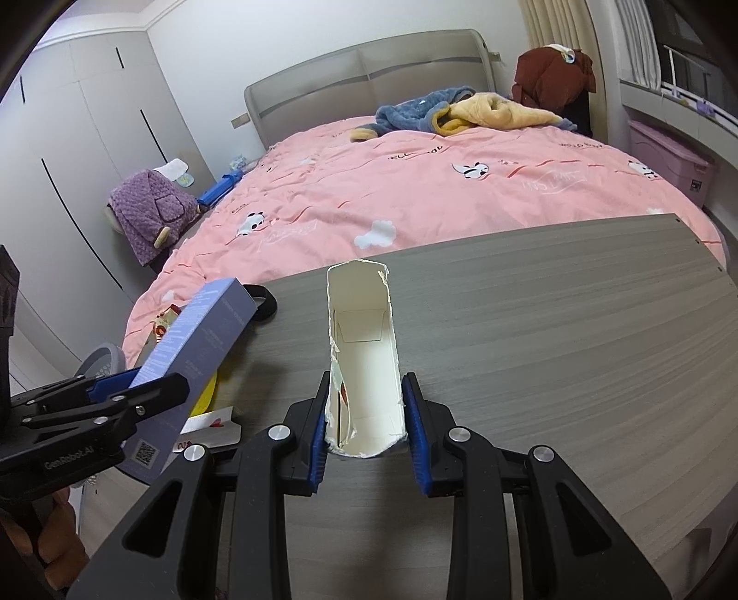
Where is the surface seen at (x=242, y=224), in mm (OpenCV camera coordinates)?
(-353, -237, 711)

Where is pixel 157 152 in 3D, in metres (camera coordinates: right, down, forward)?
(-1.610, -1.191, 1.451)

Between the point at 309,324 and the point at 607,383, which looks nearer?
the point at 607,383

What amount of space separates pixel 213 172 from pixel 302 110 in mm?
1087

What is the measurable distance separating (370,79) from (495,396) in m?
2.20

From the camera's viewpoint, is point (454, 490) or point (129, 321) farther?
point (129, 321)

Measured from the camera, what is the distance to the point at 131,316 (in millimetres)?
647

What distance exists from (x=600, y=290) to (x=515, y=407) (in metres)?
0.13

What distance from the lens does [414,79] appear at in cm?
151.9

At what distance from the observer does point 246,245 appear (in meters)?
0.60

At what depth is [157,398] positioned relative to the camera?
0.368 ft

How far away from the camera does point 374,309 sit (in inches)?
4.94

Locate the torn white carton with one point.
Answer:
[364,359]

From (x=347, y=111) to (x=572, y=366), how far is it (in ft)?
7.10

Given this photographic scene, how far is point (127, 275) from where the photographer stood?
1.20 metres

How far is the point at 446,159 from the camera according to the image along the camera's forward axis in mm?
587

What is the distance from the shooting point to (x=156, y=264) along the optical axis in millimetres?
1158

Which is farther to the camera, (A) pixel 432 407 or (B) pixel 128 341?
(B) pixel 128 341
